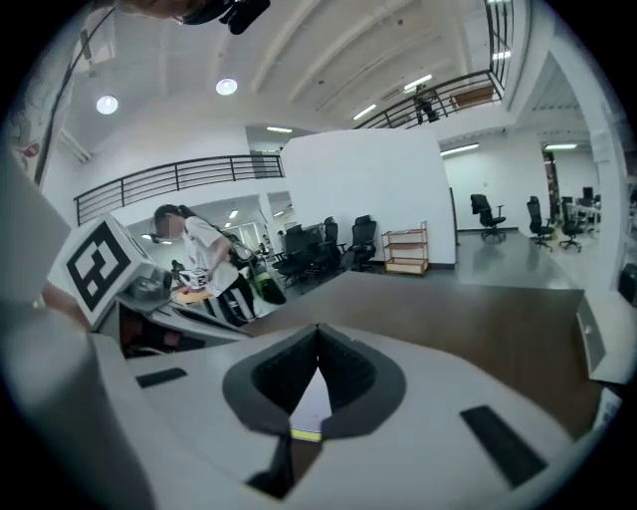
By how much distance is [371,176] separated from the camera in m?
2.49

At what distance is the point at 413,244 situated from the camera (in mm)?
2178

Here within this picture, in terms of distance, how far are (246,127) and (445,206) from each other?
239.46 inches

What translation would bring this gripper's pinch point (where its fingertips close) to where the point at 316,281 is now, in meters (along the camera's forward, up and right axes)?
(2.901, -0.537, -0.029)

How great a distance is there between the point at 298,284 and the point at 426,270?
241.1cm

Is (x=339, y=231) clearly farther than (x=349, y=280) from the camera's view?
Yes

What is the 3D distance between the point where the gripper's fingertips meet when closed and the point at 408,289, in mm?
609

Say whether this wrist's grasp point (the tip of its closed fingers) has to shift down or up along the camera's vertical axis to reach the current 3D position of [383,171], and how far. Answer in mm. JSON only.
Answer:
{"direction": "up", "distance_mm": 1457}

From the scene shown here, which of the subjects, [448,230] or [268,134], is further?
[268,134]

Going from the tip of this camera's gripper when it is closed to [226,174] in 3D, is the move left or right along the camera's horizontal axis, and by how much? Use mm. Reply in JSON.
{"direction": "left", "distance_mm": 2527}

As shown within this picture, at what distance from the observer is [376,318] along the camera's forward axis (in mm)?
457

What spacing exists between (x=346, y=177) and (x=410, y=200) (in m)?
1.37

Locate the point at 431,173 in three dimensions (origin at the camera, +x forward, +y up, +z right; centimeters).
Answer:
(177.6, 117.7, 170.2)

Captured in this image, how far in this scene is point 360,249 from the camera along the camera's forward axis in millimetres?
2434

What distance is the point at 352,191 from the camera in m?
2.88

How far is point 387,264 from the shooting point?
2480mm

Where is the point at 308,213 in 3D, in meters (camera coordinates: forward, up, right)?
(4.114, 1.085, -0.273)

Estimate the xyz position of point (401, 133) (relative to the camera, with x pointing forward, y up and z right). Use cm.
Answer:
(186.7, 192.1, 135.9)

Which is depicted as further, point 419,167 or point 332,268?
point 332,268

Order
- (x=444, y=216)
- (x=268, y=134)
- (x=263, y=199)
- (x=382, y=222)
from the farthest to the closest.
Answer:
(x=268, y=134)
(x=263, y=199)
(x=382, y=222)
(x=444, y=216)

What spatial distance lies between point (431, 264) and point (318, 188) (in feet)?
9.70

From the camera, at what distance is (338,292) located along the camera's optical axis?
2.321 feet

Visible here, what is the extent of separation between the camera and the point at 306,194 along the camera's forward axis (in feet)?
13.03

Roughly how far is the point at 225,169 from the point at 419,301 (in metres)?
4.93

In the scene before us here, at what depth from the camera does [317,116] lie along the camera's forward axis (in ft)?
17.16

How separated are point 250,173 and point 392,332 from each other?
16.752 feet

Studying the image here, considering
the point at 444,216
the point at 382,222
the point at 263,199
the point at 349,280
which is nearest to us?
the point at 349,280
